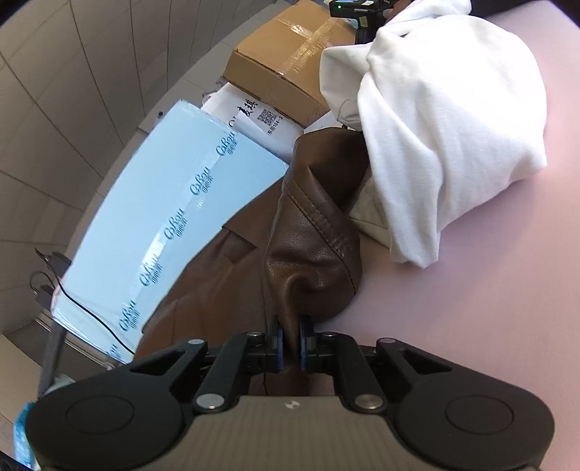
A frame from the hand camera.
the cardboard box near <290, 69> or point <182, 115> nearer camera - point <182, 115>
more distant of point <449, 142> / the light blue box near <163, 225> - the light blue box near <163, 225>
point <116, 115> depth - 263.4 cm
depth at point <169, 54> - 273.1 cm
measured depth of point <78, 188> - 273.2 cm
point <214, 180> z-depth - 43.2 cm
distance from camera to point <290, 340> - 10.9 cm
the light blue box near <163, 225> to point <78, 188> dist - 361.1 cm
